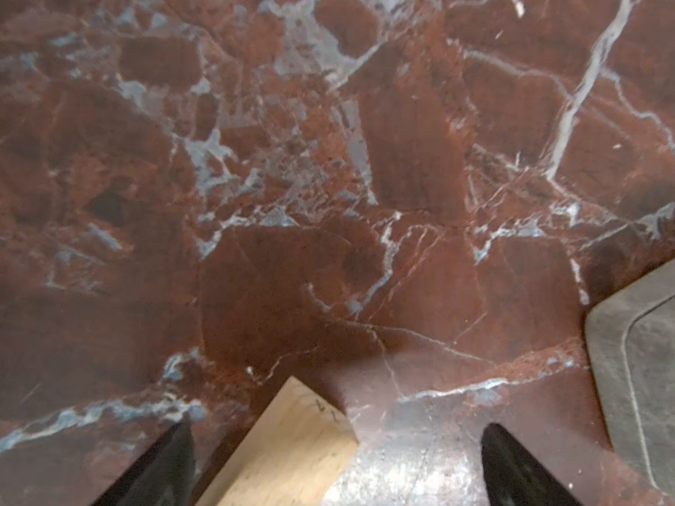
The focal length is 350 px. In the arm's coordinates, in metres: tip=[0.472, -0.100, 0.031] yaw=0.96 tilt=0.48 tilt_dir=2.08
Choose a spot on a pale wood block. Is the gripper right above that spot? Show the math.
Pale wood block: at (262, 497)
Where the gripper would land: (333, 436)
Gap right in the picture ≈ -0.020 m
Gap up in the picture ≈ -0.015 m
Picture right, in the arm's axes = (cos(yaw), sin(yaw)) = (cos(0.96), sin(0.96)) = (0.574, 0.819)
Picture up, in the arm's axes = (-sin(yaw), cos(yaw)) = (-0.819, 0.574)
Move = gap right × picture right + gap up × picture up = -0.020 × (0.574, 0.819) + (-0.015) × (-0.819, 0.574) = (0.001, -0.025) m
Target = tip + move = (0.472, -0.100) + (0.001, -0.025) = (0.473, -0.125) m
Distance to move = √(0.001² + (-0.025)²) = 0.025 m
Lined up (within 0.02 m)? 0.025 ≥ 0.02, so no
